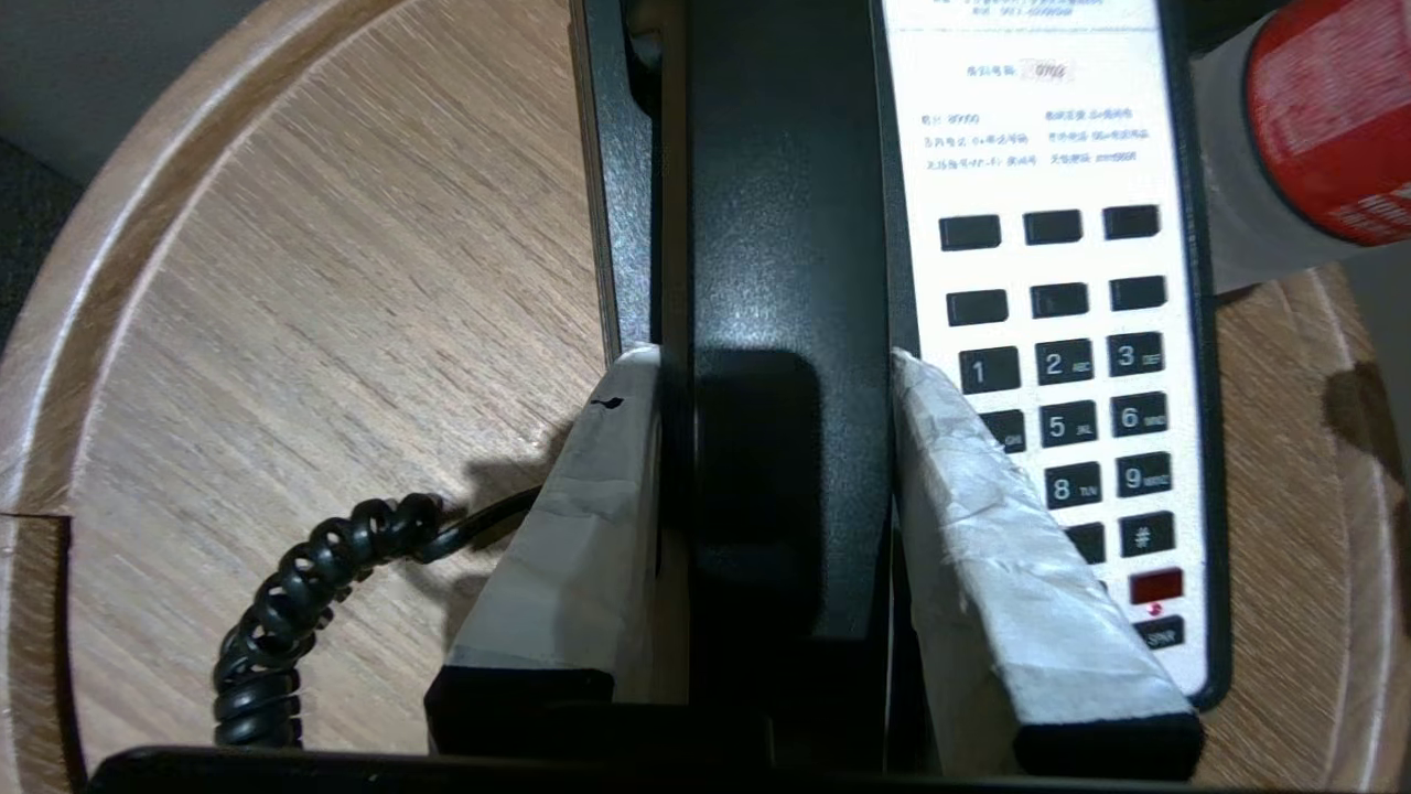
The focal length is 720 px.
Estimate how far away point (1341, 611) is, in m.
0.244
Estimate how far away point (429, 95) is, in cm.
20.1
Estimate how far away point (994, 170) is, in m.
0.173
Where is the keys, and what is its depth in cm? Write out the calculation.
Pixel: (1058, 364)
Opposite edges: (1037, 364), (1091, 358)
Size in pixels = sqrt((1091 - 1037)^2 + (364 - 358)^2) = 54 px
Real size ≈ 1.4 cm
Depth = focal length * real size / size in pixels = 720 * 1.4 / 54 = 18.7 cm
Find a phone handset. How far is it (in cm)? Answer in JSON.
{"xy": [783, 222], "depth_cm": 10.2}
